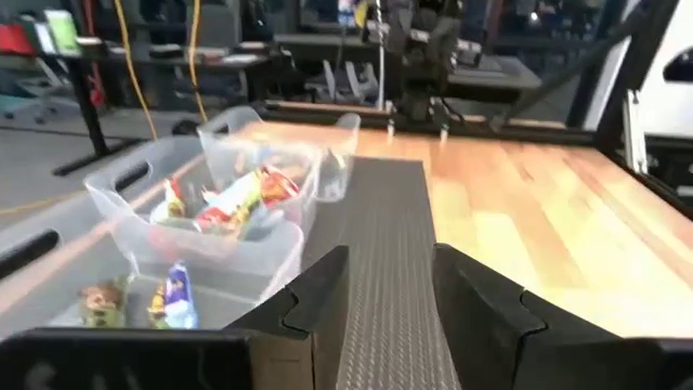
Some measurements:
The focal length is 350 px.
Can you tell how far the surface at (x=180, y=28) is from the camera, in metres? About 3.527 m from the camera.
Guess how far the bins at (x=233, y=200) is from the lens. (in metres) Close to 0.366 m.
What's the distance to the surface at (x=501, y=337) from the camera position, in metres? Its depth is about 0.063 m.
depth of the surface at (x=72, y=31)
(in metres) It's about 2.017 m away.
For this image, determine the depth of the surface at (x=243, y=286). (in metres) 0.295 m, roughly.
Am I right that the surface at (x=473, y=91) is closer to the camera than the surface at (x=243, y=217), or not? True or false? False
